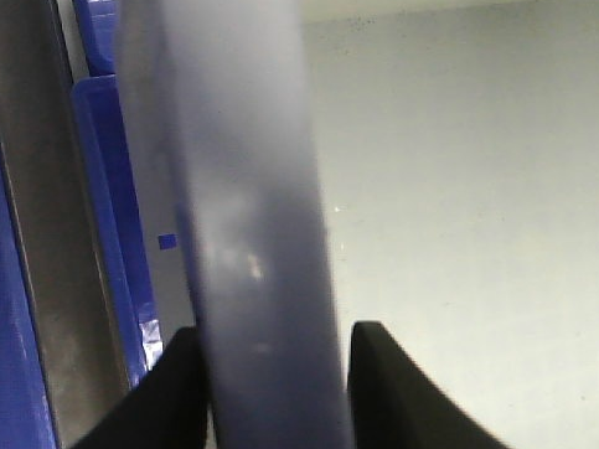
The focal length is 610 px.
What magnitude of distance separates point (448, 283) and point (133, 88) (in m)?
0.188

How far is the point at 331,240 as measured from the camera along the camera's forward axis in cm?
29.0

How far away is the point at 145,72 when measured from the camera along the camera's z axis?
86 mm

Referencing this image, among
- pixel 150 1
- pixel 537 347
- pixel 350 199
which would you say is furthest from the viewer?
pixel 537 347

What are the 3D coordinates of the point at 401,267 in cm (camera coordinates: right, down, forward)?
(4.7, 2.0, 28.6)

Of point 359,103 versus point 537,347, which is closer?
point 359,103

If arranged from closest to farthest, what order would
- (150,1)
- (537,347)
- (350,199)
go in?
1. (150,1)
2. (350,199)
3. (537,347)

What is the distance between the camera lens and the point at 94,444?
0.076 m

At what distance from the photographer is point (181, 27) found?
0.264ft

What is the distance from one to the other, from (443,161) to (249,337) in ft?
0.734

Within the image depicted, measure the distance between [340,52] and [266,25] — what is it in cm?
20.6

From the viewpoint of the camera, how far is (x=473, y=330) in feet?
0.996

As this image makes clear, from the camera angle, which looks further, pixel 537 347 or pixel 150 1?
pixel 537 347

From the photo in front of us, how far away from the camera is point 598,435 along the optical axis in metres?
0.334

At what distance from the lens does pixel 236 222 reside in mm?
84

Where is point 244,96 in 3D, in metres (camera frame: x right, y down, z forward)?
(-0.007, -0.017, 0.083)

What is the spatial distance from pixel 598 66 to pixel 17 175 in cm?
30.1

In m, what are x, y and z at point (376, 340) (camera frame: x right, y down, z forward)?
(0.013, 0.020, 0.108)

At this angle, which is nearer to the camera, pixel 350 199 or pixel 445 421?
pixel 445 421

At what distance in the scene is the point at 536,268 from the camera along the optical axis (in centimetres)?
31.7

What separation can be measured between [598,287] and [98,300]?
10.24 inches

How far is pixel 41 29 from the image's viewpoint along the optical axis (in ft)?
1.001
